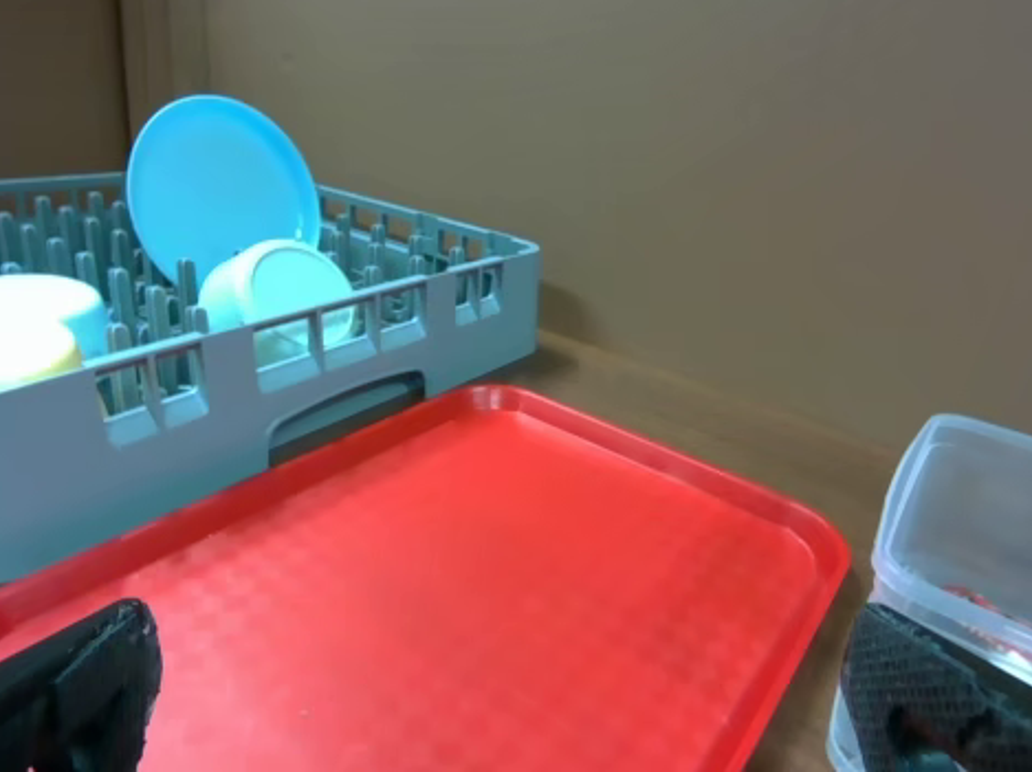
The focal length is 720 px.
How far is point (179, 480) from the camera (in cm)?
41.1
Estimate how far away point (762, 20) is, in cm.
54.6
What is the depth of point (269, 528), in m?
0.406
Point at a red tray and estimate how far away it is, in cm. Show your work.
Position in the image: (496, 592)
Edges: (27, 579), (839, 579)
Span in the image = 839 - 27 = 812 px
Actual span: about 41.2 cm
Distance = focal length * actual span / span in the image = 720 * 41.2 / 812 = 36.5 cm
